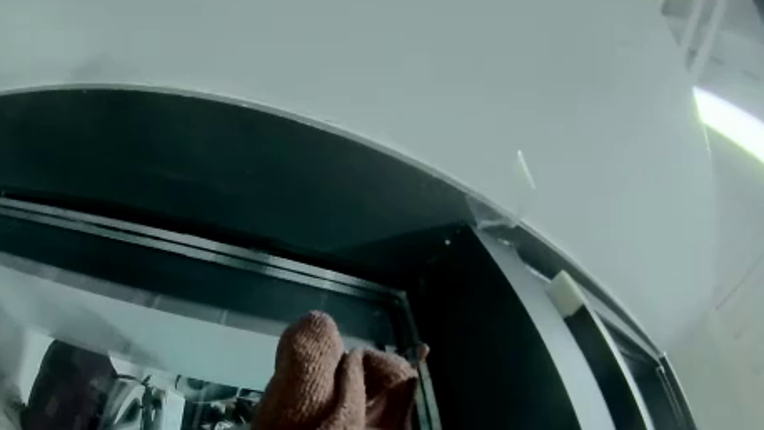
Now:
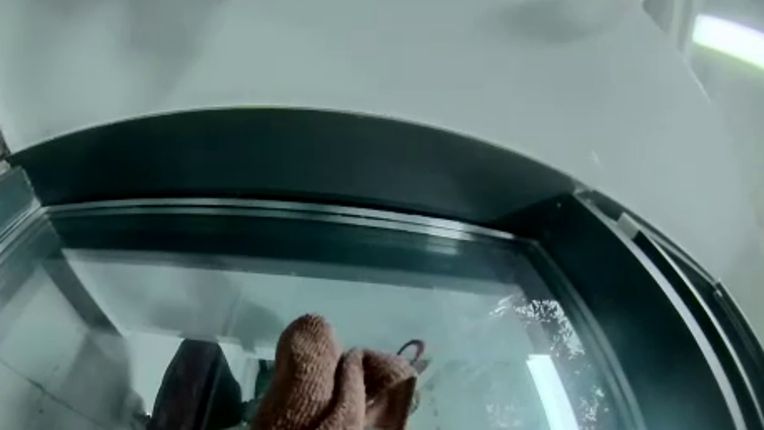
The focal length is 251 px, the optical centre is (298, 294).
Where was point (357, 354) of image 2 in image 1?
on the gripper
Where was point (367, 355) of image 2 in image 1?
on the gripper
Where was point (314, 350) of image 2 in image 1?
on the gripper
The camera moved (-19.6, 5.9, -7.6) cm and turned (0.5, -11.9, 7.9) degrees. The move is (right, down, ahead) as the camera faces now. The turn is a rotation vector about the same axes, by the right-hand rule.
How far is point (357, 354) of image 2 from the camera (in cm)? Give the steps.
Match in image 1: it moves with the camera, so can't triangulate
Depth ≈ 9.9 cm
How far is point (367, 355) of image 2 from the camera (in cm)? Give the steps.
Match in image 1: it moves with the camera, so can't triangulate
Depth ≈ 10.3 cm
